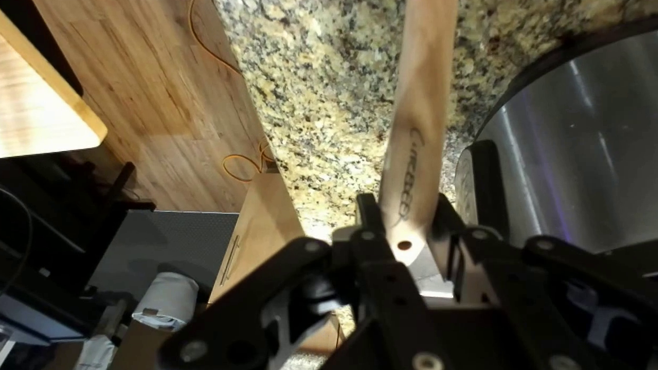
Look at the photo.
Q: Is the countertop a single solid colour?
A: No, the countertop is speckled with several colours.
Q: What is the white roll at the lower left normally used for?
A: It looks like a roll of paper towels, which is normally used for wiping up spills and cleaning.
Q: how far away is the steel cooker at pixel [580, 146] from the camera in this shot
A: 212 millimetres
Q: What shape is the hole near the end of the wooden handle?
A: Round
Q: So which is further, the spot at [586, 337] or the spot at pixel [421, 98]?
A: The spot at pixel [421, 98]
